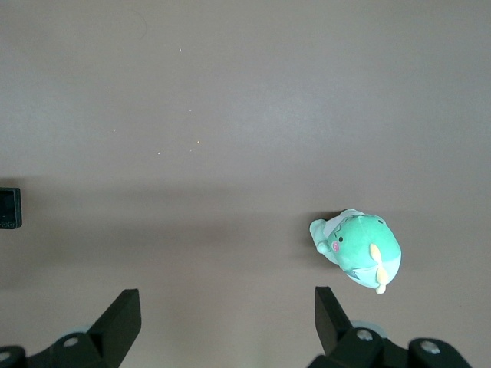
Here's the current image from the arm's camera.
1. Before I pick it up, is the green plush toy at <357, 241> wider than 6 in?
no
